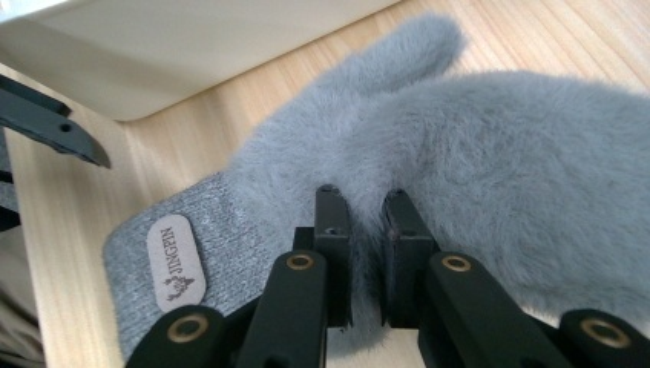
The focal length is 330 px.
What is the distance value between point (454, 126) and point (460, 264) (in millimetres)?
38

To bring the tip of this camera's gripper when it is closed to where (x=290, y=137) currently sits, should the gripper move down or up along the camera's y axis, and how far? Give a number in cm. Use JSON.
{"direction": "up", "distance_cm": 2.1}

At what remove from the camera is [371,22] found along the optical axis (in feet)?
0.719

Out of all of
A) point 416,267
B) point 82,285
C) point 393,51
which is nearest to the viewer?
point 416,267

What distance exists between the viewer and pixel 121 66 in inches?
6.39

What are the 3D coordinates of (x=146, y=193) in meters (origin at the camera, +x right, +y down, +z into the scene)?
(-0.109, 0.006, 0.203)

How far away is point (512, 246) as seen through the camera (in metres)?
0.089

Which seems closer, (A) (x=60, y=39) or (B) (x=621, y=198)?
(B) (x=621, y=198)

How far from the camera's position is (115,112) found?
19.8 centimetres

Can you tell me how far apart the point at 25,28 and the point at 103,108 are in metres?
0.069

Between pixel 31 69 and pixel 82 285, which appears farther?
pixel 82 285

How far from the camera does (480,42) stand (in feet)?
0.681

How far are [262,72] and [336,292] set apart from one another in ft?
0.587

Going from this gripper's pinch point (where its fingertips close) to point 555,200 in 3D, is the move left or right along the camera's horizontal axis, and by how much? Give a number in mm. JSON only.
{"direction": "right", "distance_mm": 53}

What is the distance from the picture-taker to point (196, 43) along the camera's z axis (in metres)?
0.169

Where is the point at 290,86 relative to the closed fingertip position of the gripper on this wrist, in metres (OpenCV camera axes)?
(-0.031, -0.069, 0.100)

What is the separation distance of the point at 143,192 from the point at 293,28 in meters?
0.133

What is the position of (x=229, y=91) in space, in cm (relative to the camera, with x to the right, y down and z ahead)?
(-6.2, -6.0, 21.6)

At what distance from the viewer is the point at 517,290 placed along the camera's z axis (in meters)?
0.092

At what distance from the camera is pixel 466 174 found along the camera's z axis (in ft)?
0.291

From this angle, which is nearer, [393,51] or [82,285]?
[393,51]

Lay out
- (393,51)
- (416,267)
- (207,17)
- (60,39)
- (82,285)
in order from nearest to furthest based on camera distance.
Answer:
1. (416,267)
2. (393,51)
3. (60,39)
4. (207,17)
5. (82,285)

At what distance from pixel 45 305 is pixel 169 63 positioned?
0.156m

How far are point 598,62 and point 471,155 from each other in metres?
0.177

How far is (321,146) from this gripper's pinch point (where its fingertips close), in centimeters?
2.7

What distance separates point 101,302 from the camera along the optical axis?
0.614ft

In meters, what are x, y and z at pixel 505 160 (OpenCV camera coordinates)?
(0.048, -0.006, 0.089)
